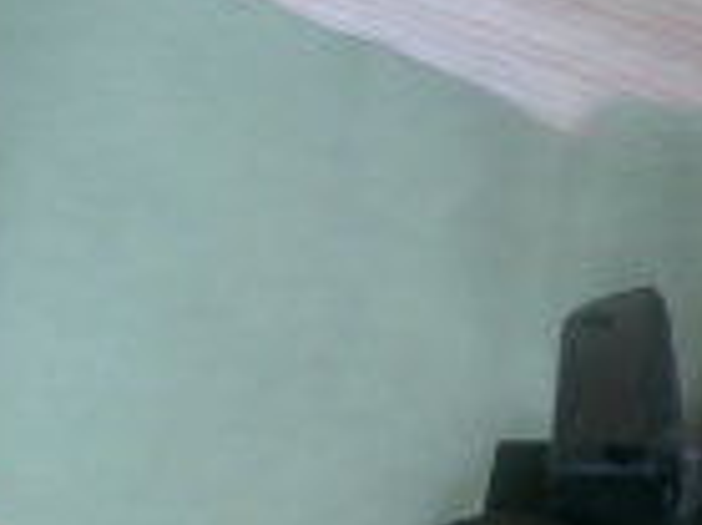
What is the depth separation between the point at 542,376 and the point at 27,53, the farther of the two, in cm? The point at 27,53 sits 4.2 cm further back.
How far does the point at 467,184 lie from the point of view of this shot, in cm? Roughly 13.2 cm from the viewpoint.
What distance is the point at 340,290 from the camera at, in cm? I'd say 13.0 cm.
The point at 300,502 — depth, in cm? Its depth is about 12.0 cm.
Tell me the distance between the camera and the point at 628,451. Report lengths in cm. That's 7.4 cm.
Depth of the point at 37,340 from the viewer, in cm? It's roughly 13.8 cm from the lens.
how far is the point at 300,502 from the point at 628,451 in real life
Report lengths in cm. Estimated: 5.4 cm.
